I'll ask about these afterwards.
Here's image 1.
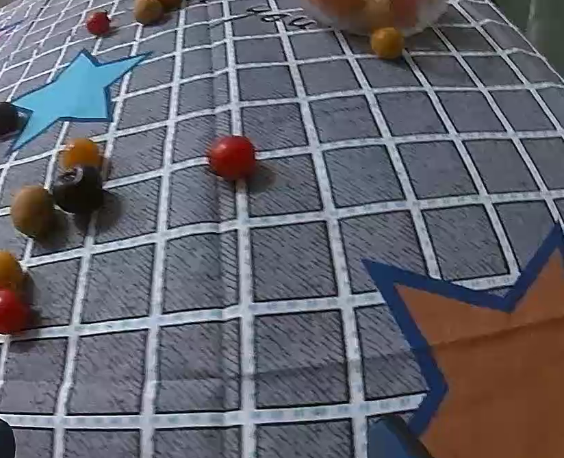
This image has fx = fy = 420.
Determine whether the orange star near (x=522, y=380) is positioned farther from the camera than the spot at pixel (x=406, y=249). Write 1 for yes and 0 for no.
0
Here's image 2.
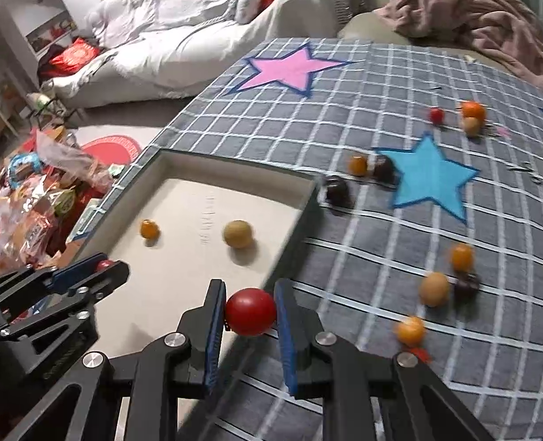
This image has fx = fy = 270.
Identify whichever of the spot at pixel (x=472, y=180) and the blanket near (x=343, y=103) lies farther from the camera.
the blanket near (x=343, y=103)
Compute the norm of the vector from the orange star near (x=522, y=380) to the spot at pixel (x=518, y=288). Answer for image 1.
approx. 39 mm
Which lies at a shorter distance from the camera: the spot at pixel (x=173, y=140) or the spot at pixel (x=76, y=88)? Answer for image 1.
the spot at pixel (x=173, y=140)
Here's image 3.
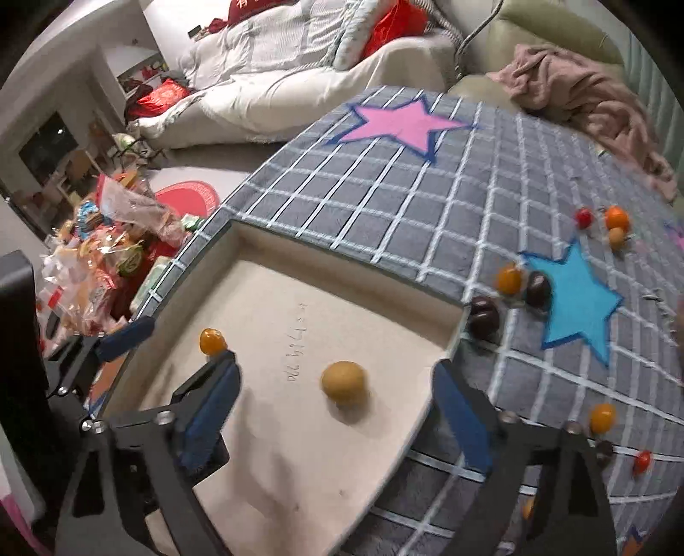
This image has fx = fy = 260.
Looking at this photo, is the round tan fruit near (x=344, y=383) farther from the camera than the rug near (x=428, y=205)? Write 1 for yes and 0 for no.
0
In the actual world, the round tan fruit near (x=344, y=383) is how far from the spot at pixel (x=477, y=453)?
approx. 87 mm
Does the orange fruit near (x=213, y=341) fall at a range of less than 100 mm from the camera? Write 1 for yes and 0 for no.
0
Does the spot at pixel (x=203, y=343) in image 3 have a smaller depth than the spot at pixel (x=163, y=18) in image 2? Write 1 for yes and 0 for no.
1
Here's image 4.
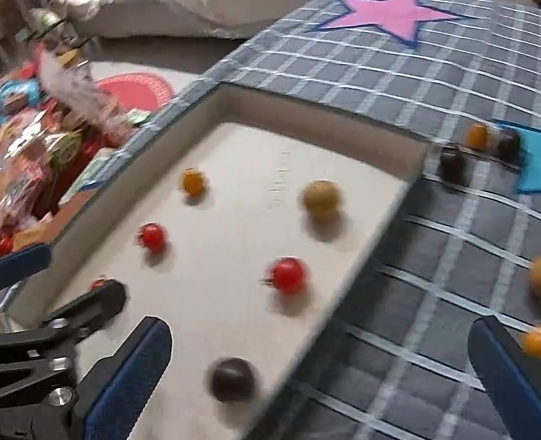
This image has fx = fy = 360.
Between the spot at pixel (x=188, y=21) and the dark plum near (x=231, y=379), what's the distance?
approx. 1619 mm
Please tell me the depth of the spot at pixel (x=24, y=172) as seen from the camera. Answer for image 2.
approx. 605 mm
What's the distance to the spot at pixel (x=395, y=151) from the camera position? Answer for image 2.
approx. 282 mm
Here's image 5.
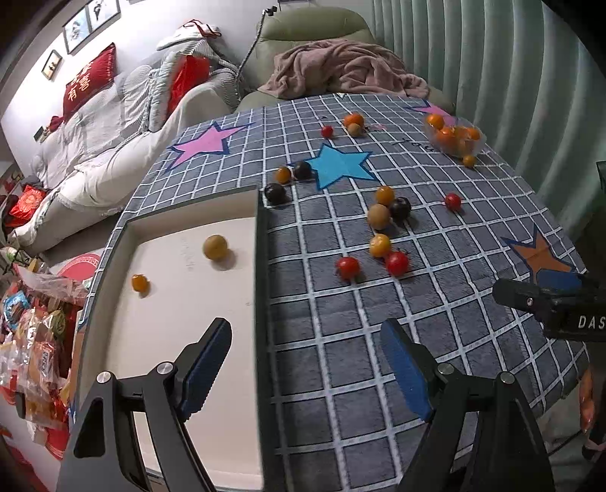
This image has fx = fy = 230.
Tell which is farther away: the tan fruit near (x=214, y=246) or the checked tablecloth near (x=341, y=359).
the tan fruit
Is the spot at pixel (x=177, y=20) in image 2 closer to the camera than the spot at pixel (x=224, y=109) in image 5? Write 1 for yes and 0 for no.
0
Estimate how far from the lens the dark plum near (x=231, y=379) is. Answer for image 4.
approx. 167 mm
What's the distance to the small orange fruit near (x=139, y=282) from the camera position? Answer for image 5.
approx. 215 mm
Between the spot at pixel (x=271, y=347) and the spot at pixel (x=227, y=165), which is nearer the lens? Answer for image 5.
the spot at pixel (x=271, y=347)
